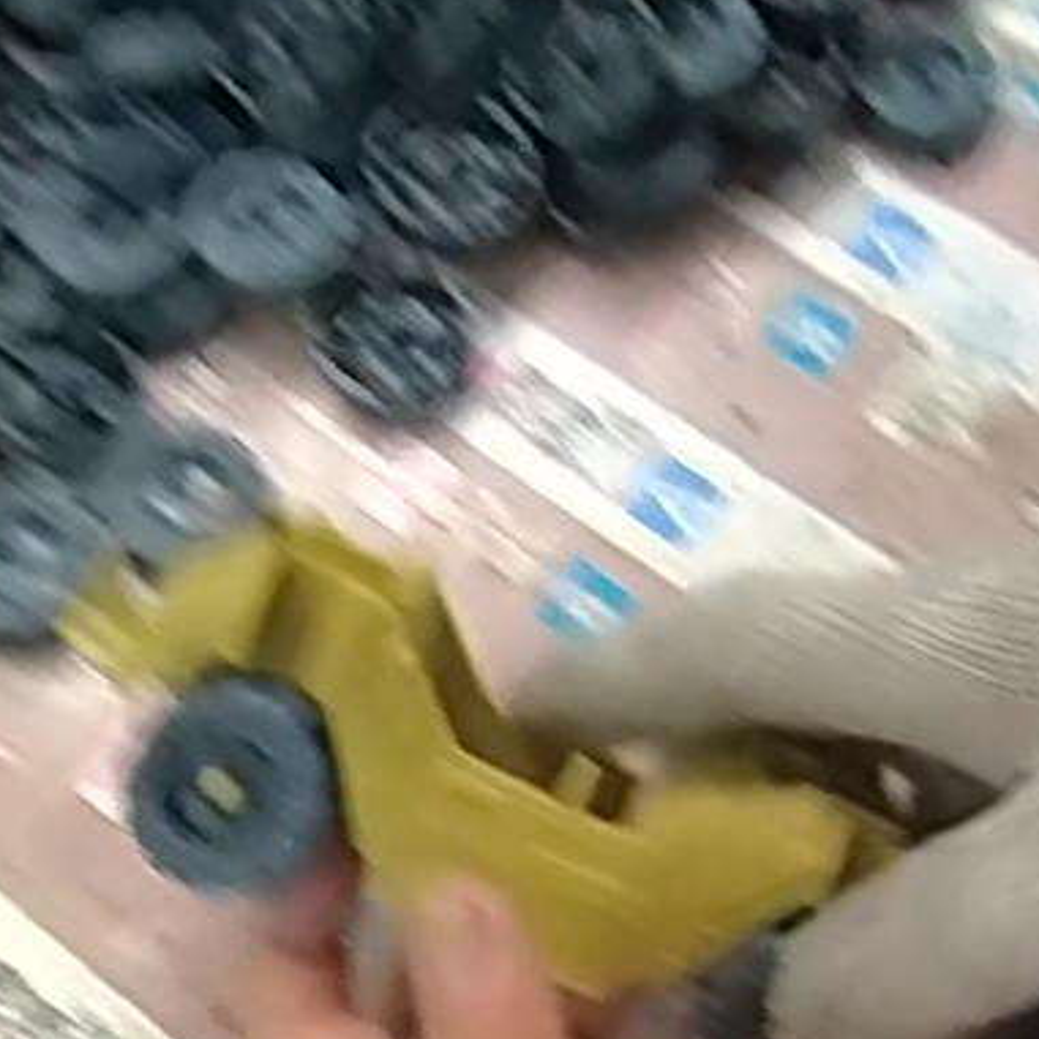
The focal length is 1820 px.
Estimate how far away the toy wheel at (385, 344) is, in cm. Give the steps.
Endpoints: (311, 345), (479, 345)
True size ≈ 4.2 cm
Size in the image = 479 - 311 = 168 px
Distance = focal length × true size / size in the image = 1820 × 4.2 / 168 = 45.5 cm
